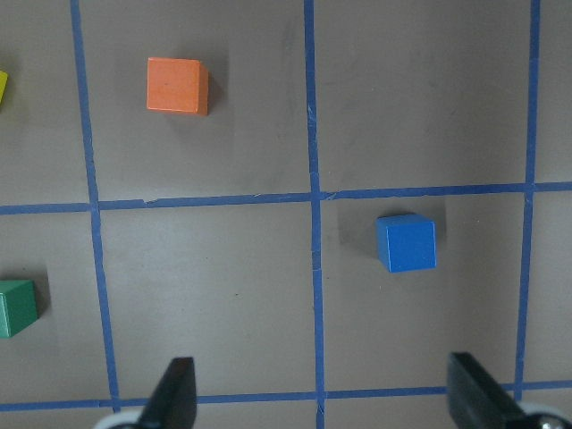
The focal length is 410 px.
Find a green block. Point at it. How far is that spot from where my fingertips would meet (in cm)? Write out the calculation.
Where the fingertips would meet: pixel (319, 366), depth ≈ 16.0 cm
Green block: pixel (19, 313), depth ≈ 44.6 cm
Forward = object depth − fingertip depth = 44.6 − 16.0 = 28.6 cm
Right of the fingertips ≈ -30.6 cm
Down from the fingertips ≈ 5.0 cm
Total distance = √(forward² + right² + down²) = √(28.6² + (-30.6)² + 5.0²) = 42.2 cm
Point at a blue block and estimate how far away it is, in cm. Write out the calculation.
Location: (406, 237)
Edges: (378, 244), (435, 241)
Span in the image = √((435 − 378)² + (244 − 241)²) = 57 px
Actual span ≈ 5.8 cm
Distance from the camera = focal length × actual span ÷ span in the image = 410 × 5.8 ÷ 57 = 41.7 cm
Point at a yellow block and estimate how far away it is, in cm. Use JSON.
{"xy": [3, 75], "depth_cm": 43.0}
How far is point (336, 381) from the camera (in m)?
0.492
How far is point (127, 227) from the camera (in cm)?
46.4
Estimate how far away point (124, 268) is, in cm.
47.1
